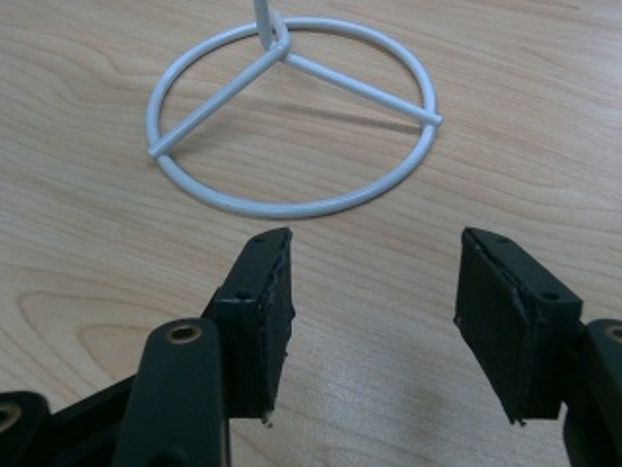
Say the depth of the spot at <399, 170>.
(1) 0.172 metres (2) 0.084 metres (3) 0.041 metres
1
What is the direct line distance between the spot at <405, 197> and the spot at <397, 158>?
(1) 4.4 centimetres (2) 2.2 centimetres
2
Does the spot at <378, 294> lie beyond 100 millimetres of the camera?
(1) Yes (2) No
1
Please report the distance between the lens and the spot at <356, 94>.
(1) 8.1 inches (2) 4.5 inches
1
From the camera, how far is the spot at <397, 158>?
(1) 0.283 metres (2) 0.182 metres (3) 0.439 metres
2
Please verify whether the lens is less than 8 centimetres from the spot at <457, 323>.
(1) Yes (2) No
2
